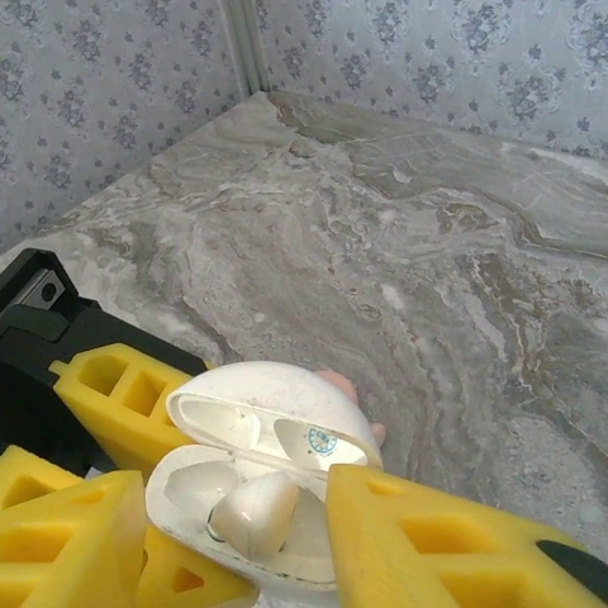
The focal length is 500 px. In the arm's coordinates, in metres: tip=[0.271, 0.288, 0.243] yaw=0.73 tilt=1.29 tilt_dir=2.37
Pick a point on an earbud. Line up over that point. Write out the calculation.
Earbud: at (252, 516)
Where the gripper would land: (241, 501)
Error right in the image: about 0.002 m
Error up in the image: about -0.003 m
Image right, in the arm's axes = (cos(yaw), sin(yaw)) = (cos(0.73), sin(0.73)) = (0.745, 0.667)
Image up, in the arm's axes = (-sin(yaw), cos(yaw)) = (-0.667, 0.745)
Move = error right * image right + error up * image up = 0.002 * (0.745, 0.667) + (-0.003) * (-0.667, 0.745) = (0.003, -0.001) m
New position = tip + move = (0.271, 0.288) + (0.003, -0.001) = (0.274, 0.287) m
Length of the move = sqrt(0.003^2 + (-0.001)^2) = 0.003 m
Already lined up (within 0.02 m)? 0.003 < 0.02, so yes
